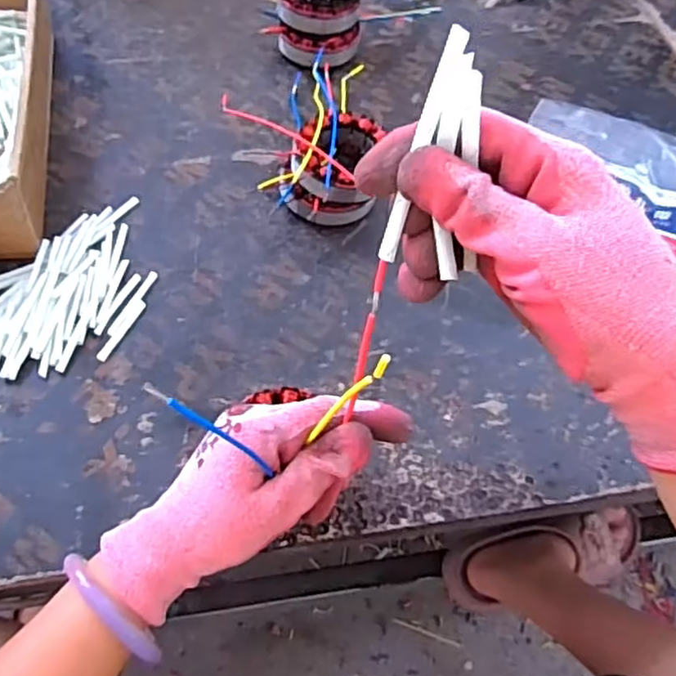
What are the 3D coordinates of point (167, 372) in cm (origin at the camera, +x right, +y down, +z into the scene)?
(-13.3, 2.6, 49.4)

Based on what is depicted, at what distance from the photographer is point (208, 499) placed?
0.31 meters

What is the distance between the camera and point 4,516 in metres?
0.42

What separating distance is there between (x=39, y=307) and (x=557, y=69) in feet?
1.93

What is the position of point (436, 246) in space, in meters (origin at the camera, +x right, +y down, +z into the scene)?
(0.036, -0.036, 0.257)

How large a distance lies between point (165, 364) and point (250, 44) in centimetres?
39.6

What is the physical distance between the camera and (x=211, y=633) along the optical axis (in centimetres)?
91.9

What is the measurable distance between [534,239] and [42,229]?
446 mm

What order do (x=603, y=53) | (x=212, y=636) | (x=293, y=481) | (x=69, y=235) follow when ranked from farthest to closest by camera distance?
(x=212, y=636)
(x=603, y=53)
(x=69, y=235)
(x=293, y=481)

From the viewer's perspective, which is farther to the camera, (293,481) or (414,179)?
(293,481)

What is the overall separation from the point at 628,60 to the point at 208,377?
582 mm

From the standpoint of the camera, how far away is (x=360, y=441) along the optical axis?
0.31 m

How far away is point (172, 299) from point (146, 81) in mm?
270

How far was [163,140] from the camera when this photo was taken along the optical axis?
60.9 centimetres

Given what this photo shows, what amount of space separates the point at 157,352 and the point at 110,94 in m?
0.30

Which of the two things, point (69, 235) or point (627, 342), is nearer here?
point (627, 342)

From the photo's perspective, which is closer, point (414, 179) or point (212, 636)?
point (414, 179)

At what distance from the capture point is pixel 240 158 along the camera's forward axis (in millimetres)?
611

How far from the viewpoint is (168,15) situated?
70.4 centimetres

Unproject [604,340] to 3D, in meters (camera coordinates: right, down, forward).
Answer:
(0.085, 0.000, 0.227)

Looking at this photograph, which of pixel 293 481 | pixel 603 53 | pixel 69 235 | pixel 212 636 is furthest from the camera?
pixel 212 636

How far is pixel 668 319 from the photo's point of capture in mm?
223

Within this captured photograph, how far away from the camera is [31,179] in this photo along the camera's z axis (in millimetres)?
485
